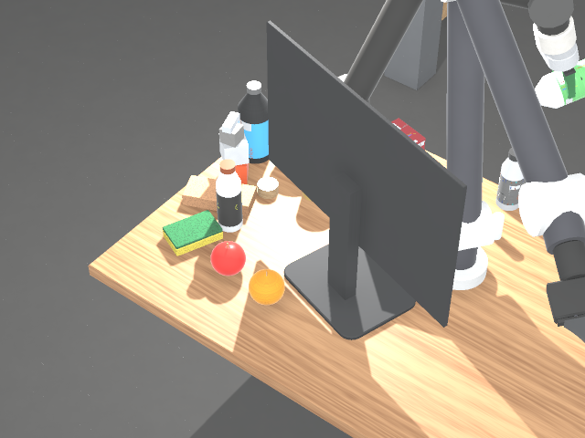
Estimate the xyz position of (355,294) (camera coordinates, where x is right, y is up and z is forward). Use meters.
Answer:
(0.117, -0.140, 2.206)

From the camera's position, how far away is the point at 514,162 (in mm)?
2308

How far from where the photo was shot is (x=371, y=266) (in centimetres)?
225.9

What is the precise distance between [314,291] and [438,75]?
182.9 cm

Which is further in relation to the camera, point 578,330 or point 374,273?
point 374,273

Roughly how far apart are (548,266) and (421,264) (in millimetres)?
421

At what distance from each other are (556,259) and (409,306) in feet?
1.52

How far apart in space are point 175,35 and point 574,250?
2.52m

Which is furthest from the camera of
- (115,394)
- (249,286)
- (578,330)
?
(115,394)

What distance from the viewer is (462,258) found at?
2198 millimetres

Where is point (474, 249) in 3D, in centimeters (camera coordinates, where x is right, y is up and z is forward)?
(33.7, -5.7, 219.3)

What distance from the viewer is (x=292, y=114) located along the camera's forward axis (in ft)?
6.97

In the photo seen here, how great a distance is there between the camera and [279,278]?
2.18 metres

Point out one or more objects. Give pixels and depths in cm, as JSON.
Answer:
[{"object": "bottle", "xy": [557, 88], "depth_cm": 229.0}]

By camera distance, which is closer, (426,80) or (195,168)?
(195,168)

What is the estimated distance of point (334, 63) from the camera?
3928mm

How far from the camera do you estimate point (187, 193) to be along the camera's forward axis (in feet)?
7.80

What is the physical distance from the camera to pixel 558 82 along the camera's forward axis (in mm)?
2291
